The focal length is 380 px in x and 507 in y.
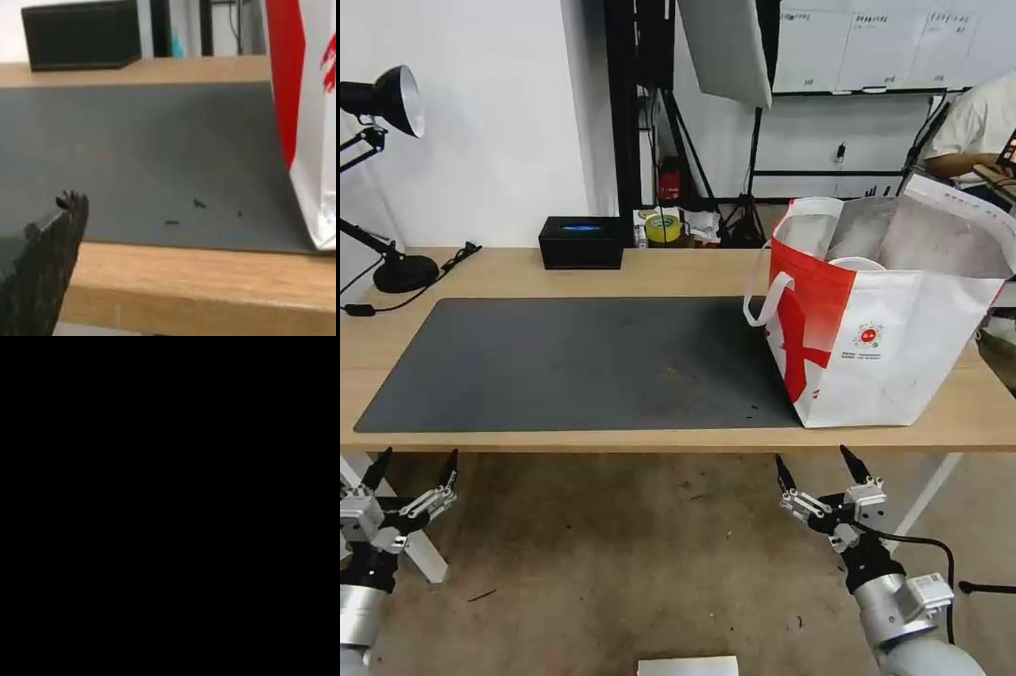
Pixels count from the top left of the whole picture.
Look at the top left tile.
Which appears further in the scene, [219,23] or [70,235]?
[219,23]

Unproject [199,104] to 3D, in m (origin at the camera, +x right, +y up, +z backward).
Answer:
(0.045, 0.065, -0.537)

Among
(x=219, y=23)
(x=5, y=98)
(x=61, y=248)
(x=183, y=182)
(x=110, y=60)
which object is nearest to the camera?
(x=61, y=248)

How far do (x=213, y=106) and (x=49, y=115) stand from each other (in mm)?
231

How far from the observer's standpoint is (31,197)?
0.36m

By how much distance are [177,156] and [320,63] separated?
0.674ft

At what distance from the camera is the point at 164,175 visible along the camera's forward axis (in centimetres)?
36.1

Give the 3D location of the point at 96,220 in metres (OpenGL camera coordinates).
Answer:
(-0.056, -0.032, -0.308)

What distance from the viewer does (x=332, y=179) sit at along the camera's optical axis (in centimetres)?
21.7

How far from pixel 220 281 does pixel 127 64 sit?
654mm

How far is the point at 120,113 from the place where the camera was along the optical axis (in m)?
0.54

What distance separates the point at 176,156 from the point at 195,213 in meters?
0.10

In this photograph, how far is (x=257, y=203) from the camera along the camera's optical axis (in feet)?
0.98

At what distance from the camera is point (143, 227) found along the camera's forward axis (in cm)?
29.4

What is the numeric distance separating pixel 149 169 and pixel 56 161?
10.8 centimetres

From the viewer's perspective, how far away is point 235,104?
52.0 centimetres

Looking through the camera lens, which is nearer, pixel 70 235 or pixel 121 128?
pixel 70 235

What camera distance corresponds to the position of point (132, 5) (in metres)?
0.85

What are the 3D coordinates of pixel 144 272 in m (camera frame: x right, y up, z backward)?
(-0.015, -0.052, -0.253)

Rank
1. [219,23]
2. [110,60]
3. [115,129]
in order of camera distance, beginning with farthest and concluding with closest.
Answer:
[219,23] → [110,60] → [115,129]

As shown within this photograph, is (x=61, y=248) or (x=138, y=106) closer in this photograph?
(x=61, y=248)

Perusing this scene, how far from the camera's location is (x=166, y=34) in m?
1.05

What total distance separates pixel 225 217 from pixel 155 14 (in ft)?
2.67
